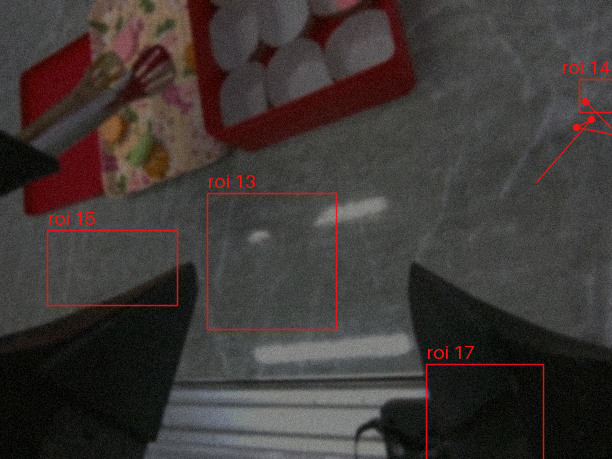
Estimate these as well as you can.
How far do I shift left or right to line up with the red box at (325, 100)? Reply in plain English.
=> The horizontal offset in the image from the tool tip to the red box at (325, 100) is 1.4 cm to the right.
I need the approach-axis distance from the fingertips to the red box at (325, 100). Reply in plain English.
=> The along-axis distance from the fingertips to the red box at (325, 100) works out to 21.9 cm.
